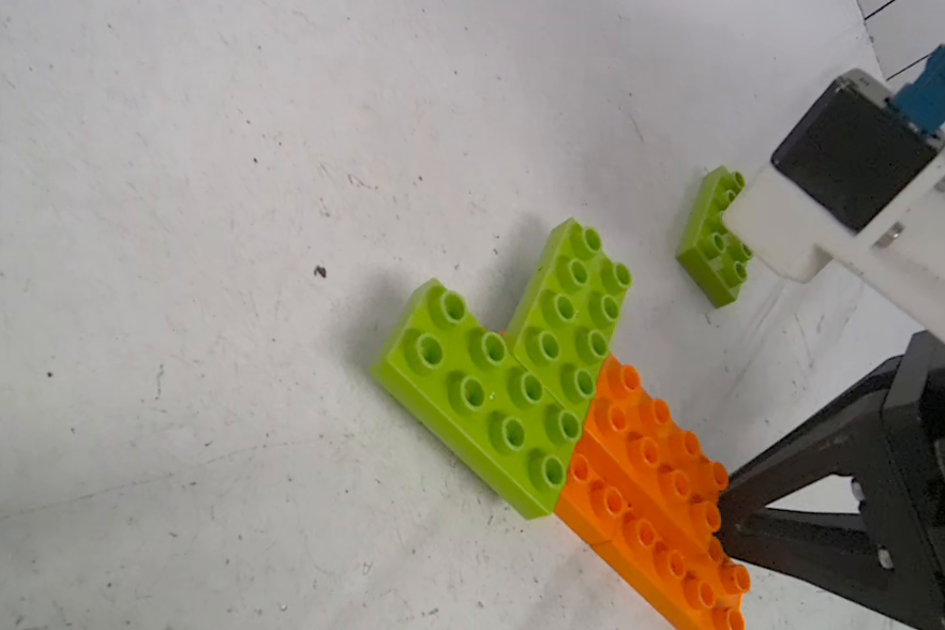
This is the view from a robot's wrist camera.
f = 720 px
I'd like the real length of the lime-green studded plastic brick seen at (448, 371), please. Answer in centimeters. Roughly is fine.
6

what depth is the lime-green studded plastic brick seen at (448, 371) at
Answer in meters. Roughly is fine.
0.19

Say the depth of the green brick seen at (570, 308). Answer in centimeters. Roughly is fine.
22

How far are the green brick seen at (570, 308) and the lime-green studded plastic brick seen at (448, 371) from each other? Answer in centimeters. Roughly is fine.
5

